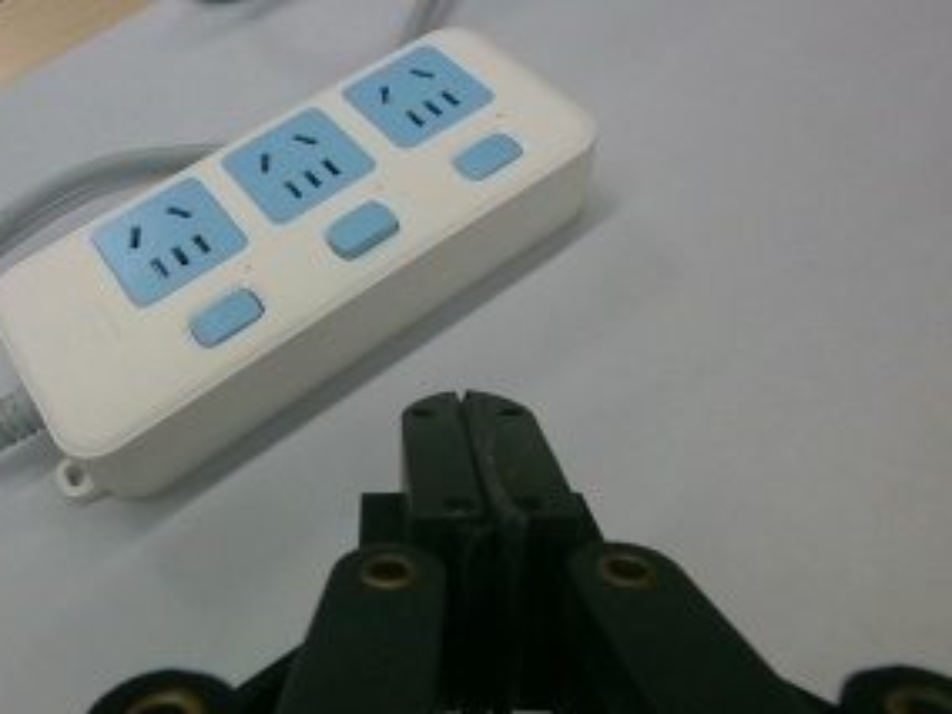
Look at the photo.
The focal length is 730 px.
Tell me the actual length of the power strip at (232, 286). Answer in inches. Approx. 6.5 in.
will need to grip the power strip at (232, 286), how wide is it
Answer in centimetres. Approx. 7.3 cm.
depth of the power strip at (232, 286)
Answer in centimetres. Approx. 18.7 cm.
